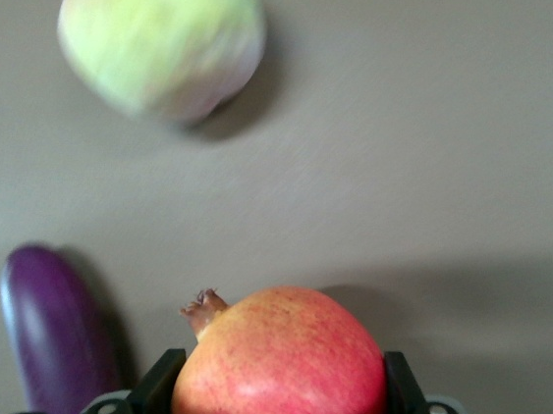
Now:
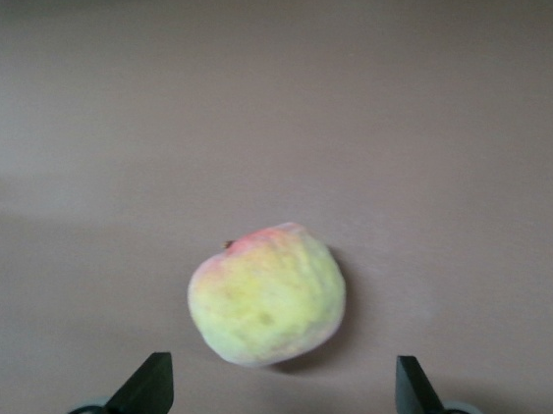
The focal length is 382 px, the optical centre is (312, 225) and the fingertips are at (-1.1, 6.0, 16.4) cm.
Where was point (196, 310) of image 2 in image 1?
[74, 38]
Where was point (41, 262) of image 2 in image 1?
out of view
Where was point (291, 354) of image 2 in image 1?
[208, 77]
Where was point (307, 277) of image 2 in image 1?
out of view
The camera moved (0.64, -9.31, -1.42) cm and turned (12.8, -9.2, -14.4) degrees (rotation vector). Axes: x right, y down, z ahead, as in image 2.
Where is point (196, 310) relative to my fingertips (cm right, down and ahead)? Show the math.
Match in image 1: (74, 38)
Lens distortion: small
Without the rotation = (74, 38) rotated by (-12.8, 9.2, 14.4) degrees = (202, 106)
Disparity in y = 106 − 310 = -204 px
Pixels from centre = 106 − 225 = -119 px
Depth = (focal length × move down − pixels from centre × move ahead) / disparity = (382 × (-9.31) − (-119) × (-1.42)) / (-204) = (-3556.42 − 168.98) / (-204) = -3725.4 / (-204) = 18.3 cm
Right of the camera = (x − centre x) × depth / focal length = (196 − 312) × 18.3 / 382 = -5.6 cm
Down from the camera = (y − centre y) × depth / focal length = (310 − 225) × 18.3 / 382 = 4.1 cm
From the fingertips = (right, down, depth) − fingertips = (-5.6, 4.1, 18.3) − (-1.1, 6.0, 16.4) = (-4.5, -1.9, 1.9) cm
Between the fingers? no
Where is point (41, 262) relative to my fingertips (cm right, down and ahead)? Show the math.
Match in image 1: out of view, so can't triangulate
Depth ≈ 30.8 cm
Right of the camera ≈ -22.2 cm
Down from the camera ≈ 3.1 cm
From the fingertips = (right, down, depth) − fingertips = (-22.2, 3.1, 30.8) − (-1.1, 6.0, 16.4) = (-21.1, -2.9, 14.4) cm
Between the fingers? no
